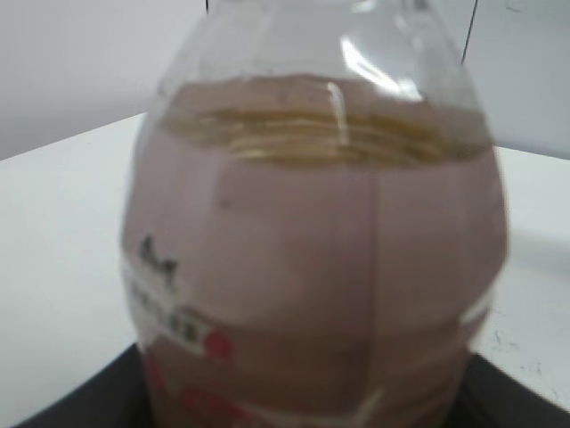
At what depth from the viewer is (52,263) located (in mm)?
258

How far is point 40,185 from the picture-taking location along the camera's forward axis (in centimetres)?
32.9

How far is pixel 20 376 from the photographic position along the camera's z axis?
0.629ft

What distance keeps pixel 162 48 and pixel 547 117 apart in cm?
47.0

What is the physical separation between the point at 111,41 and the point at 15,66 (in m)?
0.112

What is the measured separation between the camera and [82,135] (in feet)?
1.383

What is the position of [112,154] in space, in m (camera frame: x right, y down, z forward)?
(-0.158, -0.042, 0.396)

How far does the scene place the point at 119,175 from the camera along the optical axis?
0.365m

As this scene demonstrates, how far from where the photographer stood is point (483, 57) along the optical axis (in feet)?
1.605

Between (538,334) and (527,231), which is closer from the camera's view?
(538,334)

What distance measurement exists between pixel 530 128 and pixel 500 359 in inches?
14.95

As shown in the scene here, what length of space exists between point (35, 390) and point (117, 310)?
55mm

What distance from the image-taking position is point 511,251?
0.290 m

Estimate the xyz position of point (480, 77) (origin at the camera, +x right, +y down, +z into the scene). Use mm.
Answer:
(219, -141, 500)

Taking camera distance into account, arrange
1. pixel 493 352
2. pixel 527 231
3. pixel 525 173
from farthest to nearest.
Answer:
pixel 525 173, pixel 527 231, pixel 493 352

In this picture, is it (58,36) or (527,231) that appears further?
(58,36)

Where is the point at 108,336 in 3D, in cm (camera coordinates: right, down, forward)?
(-8.9, 6.7, 21.9)

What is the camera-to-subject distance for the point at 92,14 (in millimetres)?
486

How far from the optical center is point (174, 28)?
1.901 ft

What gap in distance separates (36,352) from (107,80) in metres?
0.402

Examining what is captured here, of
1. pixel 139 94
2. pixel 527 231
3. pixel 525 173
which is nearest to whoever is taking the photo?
pixel 527 231

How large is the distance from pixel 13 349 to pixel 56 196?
0.470ft

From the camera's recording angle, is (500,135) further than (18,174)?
Yes
